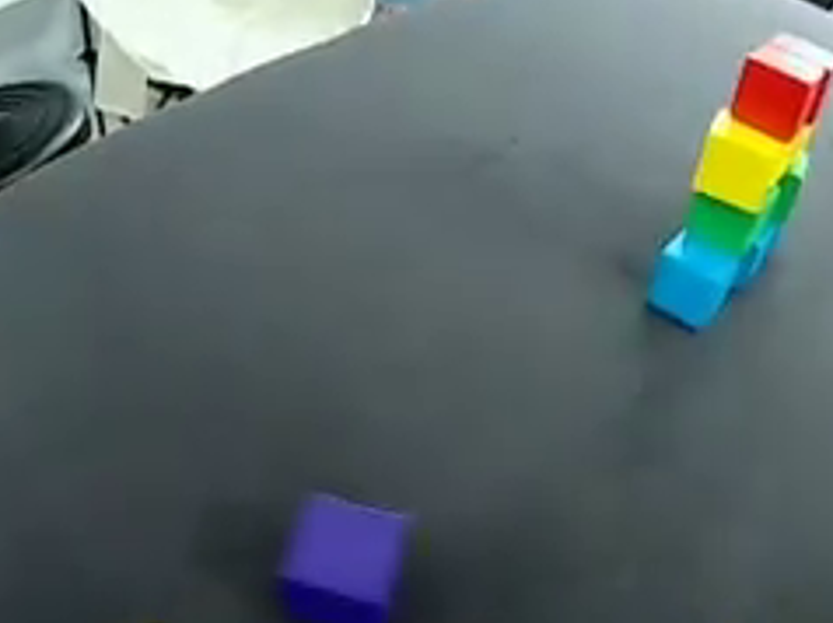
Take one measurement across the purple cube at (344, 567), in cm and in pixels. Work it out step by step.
Real size ~ 3.3 cm
Endpoints: (285, 553), (397, 581)
Size in pixels = sqrt((397 - 285)**2 + (581 - 553)**2) = 115 px
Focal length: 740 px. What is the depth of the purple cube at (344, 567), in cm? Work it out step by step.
Depth = focal length * real size / size in pixels = 740 * 3.3 / 115 = 21.2 cm
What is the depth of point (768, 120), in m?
0.27
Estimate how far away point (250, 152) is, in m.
0.40
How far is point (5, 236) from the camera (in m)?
0.34
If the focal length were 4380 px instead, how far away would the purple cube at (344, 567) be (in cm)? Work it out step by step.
Depth = focal length * real size / size in pixels = 4380 * 3.3 / 115 = 125.7 cm
